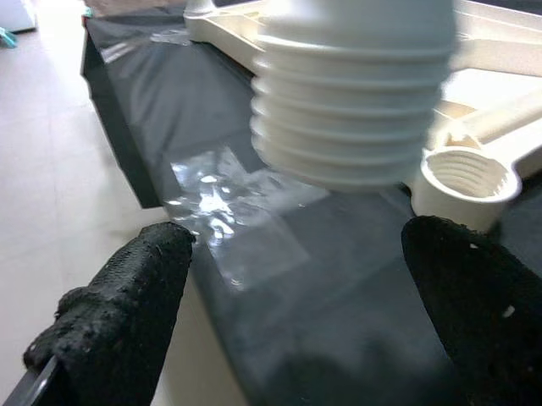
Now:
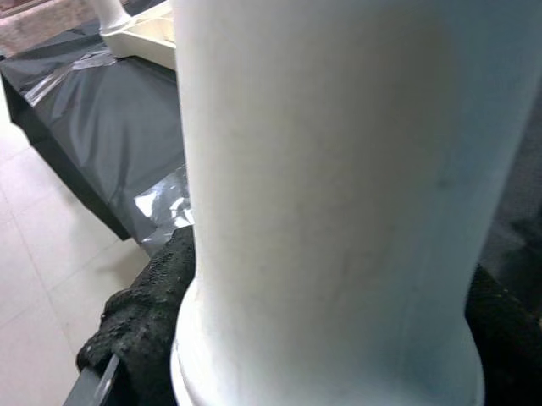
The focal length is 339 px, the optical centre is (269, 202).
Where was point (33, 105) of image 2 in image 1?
[106, 62]
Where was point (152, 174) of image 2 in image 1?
[193, 147]
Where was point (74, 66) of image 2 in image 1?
[152, 37]
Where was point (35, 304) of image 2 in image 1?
[47, 247]
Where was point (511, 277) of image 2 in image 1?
hidden
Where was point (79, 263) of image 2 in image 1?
[97, 221]
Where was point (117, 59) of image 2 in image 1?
[192, 42]
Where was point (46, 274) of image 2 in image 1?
[64, 222]
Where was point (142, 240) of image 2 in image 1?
[168, 201]
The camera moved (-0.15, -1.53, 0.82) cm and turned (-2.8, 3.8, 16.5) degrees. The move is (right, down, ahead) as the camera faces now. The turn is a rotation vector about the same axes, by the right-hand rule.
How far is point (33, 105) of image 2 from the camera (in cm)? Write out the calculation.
In image 1: (106, 62)
Lens distortion: small
Corrected for the turn = (106, 62) rotated by (2.8, -3.8, -16.5) degrees = (36, 95)
Shift in y = 95 − 105 = -10 px
Pixels from centre = 95 − 202 = -107 px
Depth = (focal length × move down − pixels from centre × move ahead) / shift = (339 × (-1.53) − (-107) × 0.82) / (-10) = (-518.67 − (-87.74)) / (-10) = -430.93 / (-10) = 43.1 cm
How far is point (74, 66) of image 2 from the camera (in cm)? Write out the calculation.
In image 1: (152, 37)
Lens distortion: small
Corrected for the turn = (152, 37) rotated by (2.8, -3.8, -16.5) degrees = (76, 57)
Shift in y = 57 − 66 = -9 px, too small to triangulate
Estimated depth ≈ 47.3 cm
